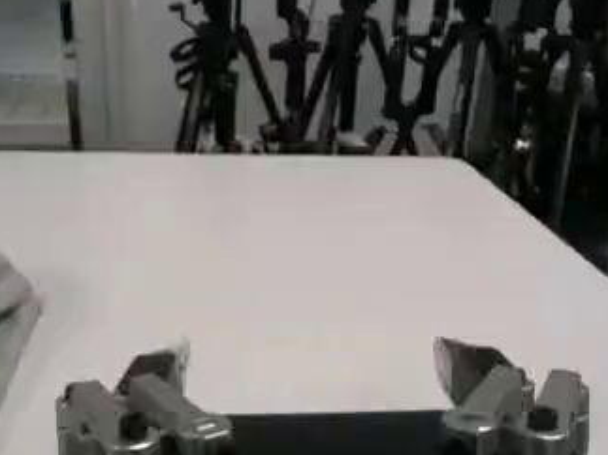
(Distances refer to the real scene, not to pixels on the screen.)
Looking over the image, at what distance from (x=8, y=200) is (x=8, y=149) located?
53.5 cm

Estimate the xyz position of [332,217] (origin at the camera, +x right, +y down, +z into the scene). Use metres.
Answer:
(0.025, -0.009, 0.555)

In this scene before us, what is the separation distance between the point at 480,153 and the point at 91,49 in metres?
0.885

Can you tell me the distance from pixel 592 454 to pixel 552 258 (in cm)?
22.9

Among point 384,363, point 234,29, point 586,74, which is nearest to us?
point 384,363

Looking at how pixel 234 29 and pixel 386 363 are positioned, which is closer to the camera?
pixel 386 363

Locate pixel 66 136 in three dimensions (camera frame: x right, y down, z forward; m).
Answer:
(-0.390, -0.150, 1.023)

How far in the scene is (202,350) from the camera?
354 millimetres

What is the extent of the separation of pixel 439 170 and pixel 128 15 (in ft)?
3.460

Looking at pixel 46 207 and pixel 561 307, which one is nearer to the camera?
pixel 561 307

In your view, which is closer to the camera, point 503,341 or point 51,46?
point 503,341

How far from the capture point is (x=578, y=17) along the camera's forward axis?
1.348 m

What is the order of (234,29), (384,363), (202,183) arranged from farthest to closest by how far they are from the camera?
1. (234,29)
2. (202,183)
3. (384,363)

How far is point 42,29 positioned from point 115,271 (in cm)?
108.4

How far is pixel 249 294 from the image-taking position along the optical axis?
0.418 meters

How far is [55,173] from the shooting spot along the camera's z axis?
61.4cm

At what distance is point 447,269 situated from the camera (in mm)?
469

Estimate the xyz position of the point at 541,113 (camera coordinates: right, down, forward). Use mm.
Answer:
(510, -245, 1341)

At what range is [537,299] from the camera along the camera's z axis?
1.417 ft

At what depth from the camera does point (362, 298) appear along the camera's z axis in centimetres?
42.1

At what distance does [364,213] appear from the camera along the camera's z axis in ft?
1.850

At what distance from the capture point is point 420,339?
1.238 ft

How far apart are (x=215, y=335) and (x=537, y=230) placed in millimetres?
323
